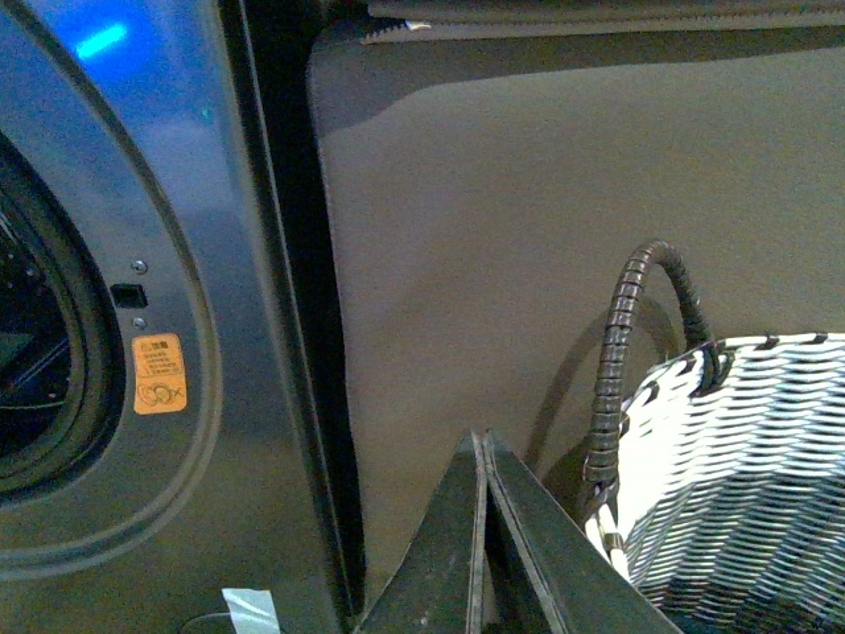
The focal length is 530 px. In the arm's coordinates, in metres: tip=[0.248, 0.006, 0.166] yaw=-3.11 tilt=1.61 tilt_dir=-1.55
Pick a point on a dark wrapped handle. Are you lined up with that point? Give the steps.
Dark wrapped handle: at (621, 345)
Spot straight below the gripper: (464, 441)
Error right in the picture ≈ 0.066 m
Error up in the picture ≈ 0.092 m
Picture right, in the arm's axes = (cos(yaw), sin(yaw)) = (cos(-3.11), sin(-3.11)) = (-1.000, -0.032)
Picture up, in the arm's axes = (-sin(yaw), cos(yaw)) = (0.032, -1.000)
Move = error right · picture right + error up · picture up = 0.066 · (-1.000, -0.032) + 0.092 · (0.032, -1.000) = (-0.063, -0.094) m
New position = tip + move = (0.248, 0.006) + (-0.063, -0.094) = (0.185, -0.088) m
Length of the move = √((-0.063)² + (-0.094)²) = 0.113 m
Lined up (within 0.02 m)? 0.113 ≥ 0.02, so no
